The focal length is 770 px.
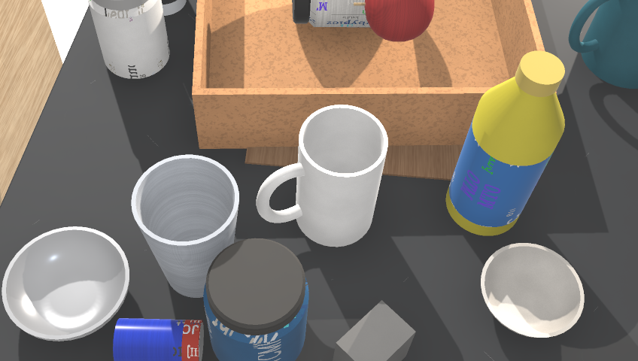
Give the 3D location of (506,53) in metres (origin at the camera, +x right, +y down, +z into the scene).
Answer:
(0.182, -0.124, 0.748)

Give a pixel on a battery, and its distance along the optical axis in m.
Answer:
[158, 340], 0.549 m

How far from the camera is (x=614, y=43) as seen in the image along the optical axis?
0.713m

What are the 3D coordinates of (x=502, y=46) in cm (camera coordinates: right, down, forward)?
(18.2, -13.3, 75.9)

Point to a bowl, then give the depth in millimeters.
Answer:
(532,290), 616 millimeters

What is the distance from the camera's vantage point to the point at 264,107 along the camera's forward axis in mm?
635

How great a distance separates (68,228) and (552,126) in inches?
14.61

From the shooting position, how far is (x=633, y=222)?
0.661 meters

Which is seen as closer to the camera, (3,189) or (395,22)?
(395,22)

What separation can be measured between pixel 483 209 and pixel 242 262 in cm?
20.9

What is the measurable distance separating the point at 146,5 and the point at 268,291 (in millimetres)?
290

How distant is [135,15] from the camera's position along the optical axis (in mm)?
650

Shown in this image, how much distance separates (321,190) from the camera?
1.862 ft

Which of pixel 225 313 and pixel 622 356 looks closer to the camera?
pixel 225 313

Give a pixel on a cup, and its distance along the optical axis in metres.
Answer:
(186,214), 0.596 metres

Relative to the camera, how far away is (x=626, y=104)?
28.87 inches

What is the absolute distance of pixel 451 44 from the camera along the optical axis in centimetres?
76.0

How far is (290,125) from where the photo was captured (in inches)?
25.93

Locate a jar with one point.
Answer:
(256, 302)

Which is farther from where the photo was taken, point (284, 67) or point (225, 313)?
point (284, 67)

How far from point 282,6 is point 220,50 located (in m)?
0.086
